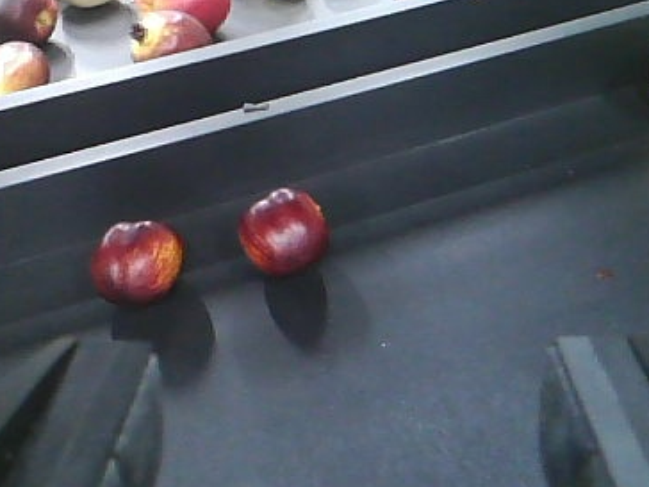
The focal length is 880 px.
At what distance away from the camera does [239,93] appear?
801 millimetres

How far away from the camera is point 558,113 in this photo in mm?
771

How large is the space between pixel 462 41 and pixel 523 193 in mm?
216

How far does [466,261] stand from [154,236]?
22.4 cm

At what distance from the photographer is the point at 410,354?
580 mm

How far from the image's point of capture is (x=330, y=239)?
677mm

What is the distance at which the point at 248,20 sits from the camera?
978mm

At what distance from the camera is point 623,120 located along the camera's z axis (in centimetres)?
75.2

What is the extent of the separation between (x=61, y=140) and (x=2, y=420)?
708 mm

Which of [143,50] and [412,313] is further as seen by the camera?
[143,50]

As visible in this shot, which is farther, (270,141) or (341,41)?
(341,41)

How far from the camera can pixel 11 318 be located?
2.149 feet

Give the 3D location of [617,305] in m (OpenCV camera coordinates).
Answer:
(0.195, 0.041, 0.588)

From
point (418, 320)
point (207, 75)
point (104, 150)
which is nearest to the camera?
point (418, 320)

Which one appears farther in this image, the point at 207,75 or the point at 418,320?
the point at 207,75

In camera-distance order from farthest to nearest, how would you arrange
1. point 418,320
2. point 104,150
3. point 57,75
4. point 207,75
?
1. point 57,75
2. point 207,75
3. point 104,150
4. point 418,320

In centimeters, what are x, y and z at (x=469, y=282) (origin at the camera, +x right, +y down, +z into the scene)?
(10.2, 2.8, 62.3)

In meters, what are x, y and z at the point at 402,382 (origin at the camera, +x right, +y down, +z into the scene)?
(0.049, 0.087, 0.562)

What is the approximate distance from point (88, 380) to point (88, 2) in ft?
3.269

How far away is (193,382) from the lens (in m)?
0.585

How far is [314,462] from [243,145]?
27.9cm

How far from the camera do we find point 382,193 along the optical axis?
2.347 ft

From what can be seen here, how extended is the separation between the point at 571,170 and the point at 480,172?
7.3cm
